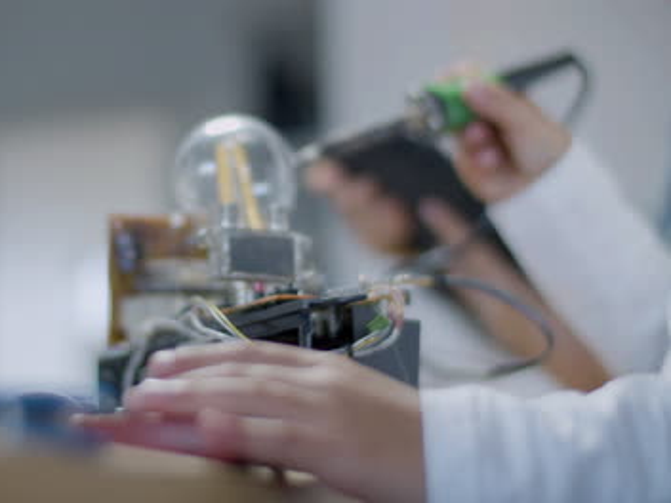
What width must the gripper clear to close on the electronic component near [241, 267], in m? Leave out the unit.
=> 0.120
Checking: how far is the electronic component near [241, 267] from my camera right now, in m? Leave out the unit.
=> 0.335
